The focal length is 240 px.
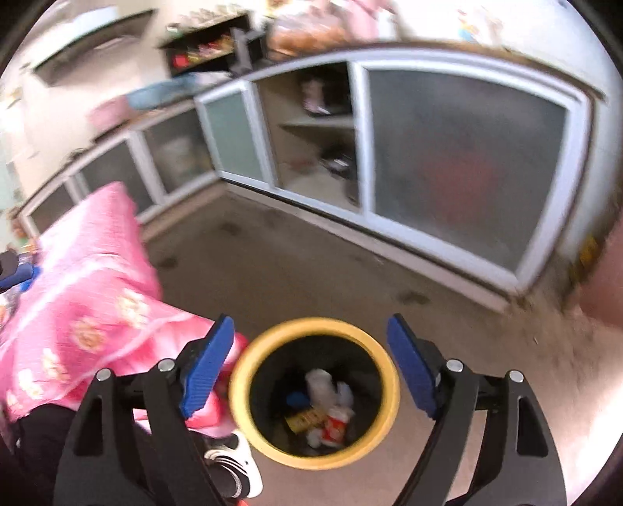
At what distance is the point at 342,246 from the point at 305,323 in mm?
591

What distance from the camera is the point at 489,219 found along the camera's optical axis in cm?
50.4

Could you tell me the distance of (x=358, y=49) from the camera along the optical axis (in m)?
0.443

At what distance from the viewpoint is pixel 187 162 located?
1.350 metres

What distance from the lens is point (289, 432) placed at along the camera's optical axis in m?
0.475

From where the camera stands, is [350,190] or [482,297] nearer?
[482,297]

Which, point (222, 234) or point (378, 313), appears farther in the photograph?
point (222, 234)

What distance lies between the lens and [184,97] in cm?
110.2

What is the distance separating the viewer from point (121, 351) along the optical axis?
21.0 centimetres

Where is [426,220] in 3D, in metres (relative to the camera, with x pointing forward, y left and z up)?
(0.675, -0.352, 0.100)

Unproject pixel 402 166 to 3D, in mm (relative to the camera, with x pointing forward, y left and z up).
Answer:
(623, -260, 250)

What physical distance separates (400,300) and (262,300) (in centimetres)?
48.5

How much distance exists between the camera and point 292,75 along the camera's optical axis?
89.2 centimetres

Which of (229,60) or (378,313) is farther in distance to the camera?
(229,60)

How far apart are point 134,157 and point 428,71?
4.870 ft

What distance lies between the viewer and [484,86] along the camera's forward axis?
12.31 inches

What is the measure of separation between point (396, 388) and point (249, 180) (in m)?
1.236
